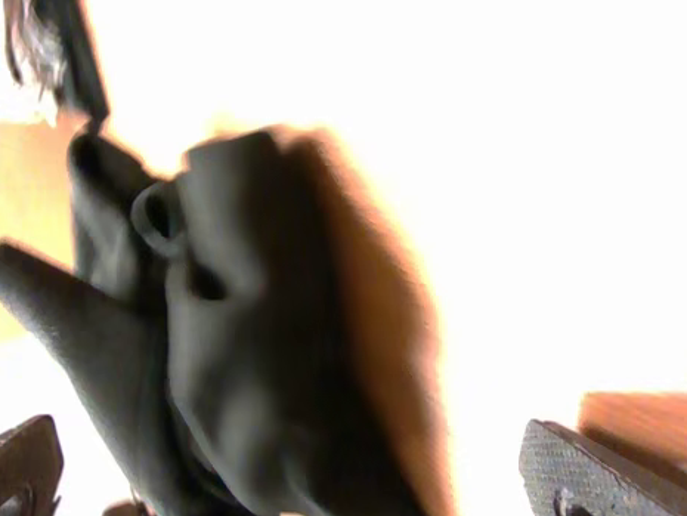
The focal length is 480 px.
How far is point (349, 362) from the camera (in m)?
0.171
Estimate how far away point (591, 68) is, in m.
0.070
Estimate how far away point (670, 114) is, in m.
0.063
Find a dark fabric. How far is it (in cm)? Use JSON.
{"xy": [195, 339], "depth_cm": 13.4}
